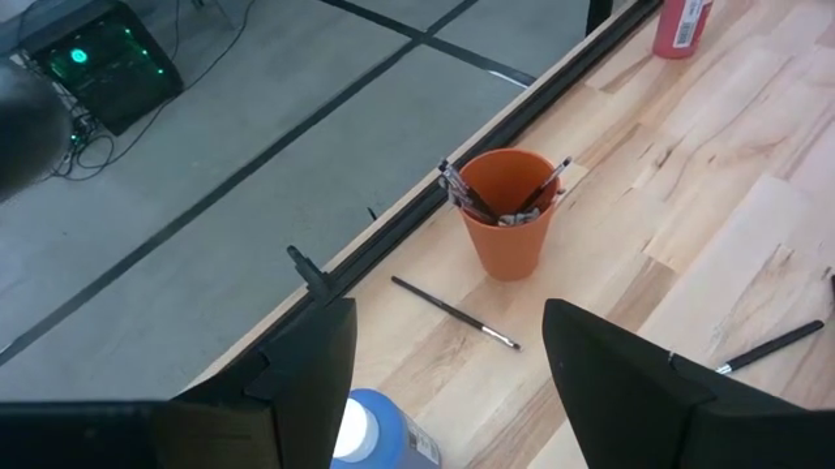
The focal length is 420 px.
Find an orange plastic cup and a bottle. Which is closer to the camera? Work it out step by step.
Orange plastic cup: pixel (509, 171), depth ≈ 36.1 cm
Bottle: pixel (683, 20), depth ≈ 48.2 cm
Compare the depths: 36.1 < 48.2
Closer to the camera: orange plastic cup
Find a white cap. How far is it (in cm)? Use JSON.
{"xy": [358, 437], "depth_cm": 19.6}
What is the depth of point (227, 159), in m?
2.001
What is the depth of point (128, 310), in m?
1.608
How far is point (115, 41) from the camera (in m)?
2.108
